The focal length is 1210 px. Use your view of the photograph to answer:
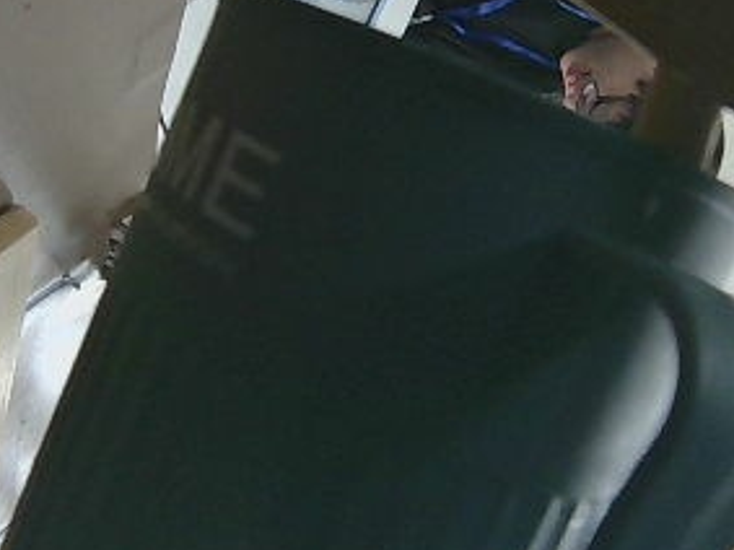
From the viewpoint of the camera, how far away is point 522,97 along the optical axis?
0.117 metres

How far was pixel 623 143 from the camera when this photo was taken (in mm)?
121

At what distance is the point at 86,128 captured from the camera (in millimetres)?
611

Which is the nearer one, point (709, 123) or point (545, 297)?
point (545, 297)

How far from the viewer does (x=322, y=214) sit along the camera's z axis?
4.72 inches

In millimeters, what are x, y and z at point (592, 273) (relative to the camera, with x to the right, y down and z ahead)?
(21, 0, 115)

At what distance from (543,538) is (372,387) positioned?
0.021m

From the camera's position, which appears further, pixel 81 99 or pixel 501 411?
pixel 81 99

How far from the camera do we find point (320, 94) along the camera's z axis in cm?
12.0

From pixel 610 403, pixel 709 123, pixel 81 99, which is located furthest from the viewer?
pixel 81 99

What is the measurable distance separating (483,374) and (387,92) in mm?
29

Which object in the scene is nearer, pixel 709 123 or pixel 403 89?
pixel 403 89

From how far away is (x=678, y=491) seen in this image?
0.116 m

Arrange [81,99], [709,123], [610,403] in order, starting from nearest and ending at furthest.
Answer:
[610,403]
[709,123]
[81,99]

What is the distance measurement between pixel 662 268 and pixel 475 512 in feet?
0.096

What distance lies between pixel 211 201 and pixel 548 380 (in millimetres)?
40

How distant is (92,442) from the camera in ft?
0.436

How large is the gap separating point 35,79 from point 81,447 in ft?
1.389

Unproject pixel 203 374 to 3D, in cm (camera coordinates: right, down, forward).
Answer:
(-1.7, 1.0, 12.5)

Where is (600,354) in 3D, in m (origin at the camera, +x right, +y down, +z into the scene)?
(0.022, 0.007, 0.113)

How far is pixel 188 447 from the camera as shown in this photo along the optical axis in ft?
0.413

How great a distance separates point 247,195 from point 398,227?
0.017 metres

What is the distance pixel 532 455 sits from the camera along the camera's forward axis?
11.4cm
